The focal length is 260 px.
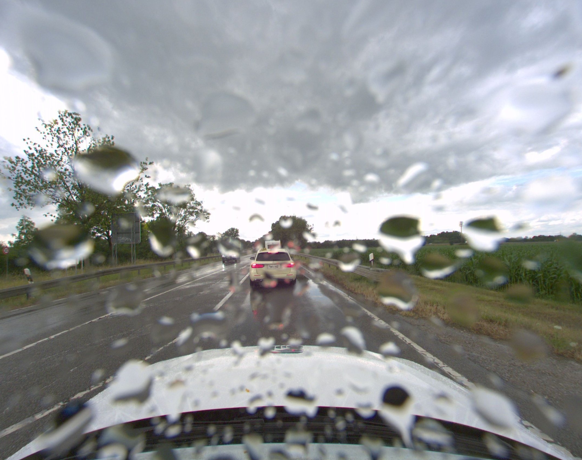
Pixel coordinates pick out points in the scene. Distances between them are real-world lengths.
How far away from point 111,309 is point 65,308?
4.65 feet

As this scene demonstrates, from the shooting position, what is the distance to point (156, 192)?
104 ft

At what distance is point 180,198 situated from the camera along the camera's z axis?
37.3 m

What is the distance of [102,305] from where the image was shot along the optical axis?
7295 mm

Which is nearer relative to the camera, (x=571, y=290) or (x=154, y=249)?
(x=571, y=290)

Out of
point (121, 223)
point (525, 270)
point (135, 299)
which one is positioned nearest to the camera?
point (135, 299)

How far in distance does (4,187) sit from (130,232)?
831 cm

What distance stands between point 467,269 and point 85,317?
16.9 meters

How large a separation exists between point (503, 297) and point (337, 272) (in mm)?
6410

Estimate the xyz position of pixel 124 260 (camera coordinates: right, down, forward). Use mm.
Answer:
(-27241, 4888, 41292)

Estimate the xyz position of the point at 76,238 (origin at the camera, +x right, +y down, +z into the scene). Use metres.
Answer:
(-29.97, 1.17, 35.03)

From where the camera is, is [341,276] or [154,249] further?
[154,249]

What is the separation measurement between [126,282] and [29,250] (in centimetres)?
2735

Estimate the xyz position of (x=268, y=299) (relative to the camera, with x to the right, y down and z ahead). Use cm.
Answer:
(-70, 200, 754)

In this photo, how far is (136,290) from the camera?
999 centimetres

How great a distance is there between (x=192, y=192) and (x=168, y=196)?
15.6 feet

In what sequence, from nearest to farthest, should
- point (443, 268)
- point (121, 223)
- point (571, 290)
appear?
point (571, 290), point (443, 268), point (121, 223)

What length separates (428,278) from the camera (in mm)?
16303

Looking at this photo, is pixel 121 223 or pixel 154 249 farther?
pixel 154 249

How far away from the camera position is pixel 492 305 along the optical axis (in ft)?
28.0

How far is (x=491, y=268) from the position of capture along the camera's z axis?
502 inches

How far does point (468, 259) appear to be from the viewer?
1575 centimetres

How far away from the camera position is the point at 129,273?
1774 cm
